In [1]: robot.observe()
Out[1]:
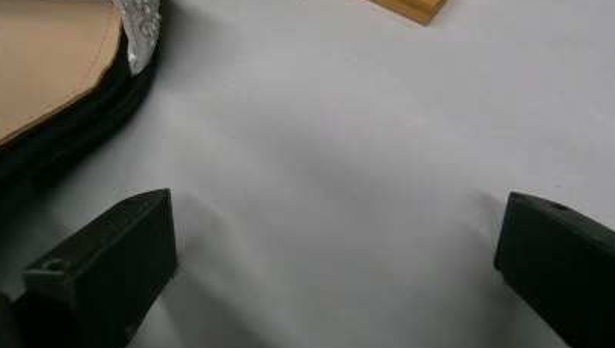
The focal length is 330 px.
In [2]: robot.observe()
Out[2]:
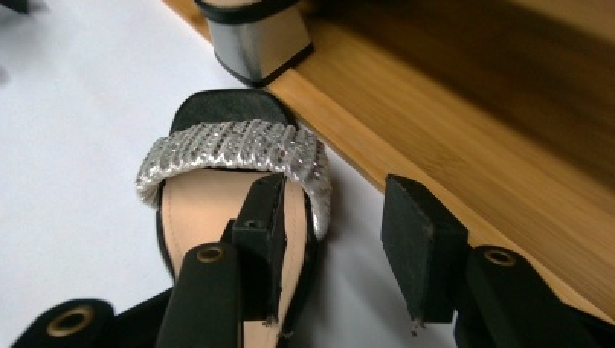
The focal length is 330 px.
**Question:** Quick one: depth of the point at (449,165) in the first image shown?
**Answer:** 11.5 cm

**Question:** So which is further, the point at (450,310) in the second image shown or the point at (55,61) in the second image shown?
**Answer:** the point at (55,61) in the second image shown

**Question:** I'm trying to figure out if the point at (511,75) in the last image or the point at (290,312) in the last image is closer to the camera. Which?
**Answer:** the point at (290,312) in the last image

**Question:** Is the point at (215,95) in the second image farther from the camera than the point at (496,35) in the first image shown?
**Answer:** yes

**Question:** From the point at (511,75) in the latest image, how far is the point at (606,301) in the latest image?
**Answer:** 12.2 cm

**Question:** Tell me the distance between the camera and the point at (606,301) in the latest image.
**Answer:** 13.7 cm

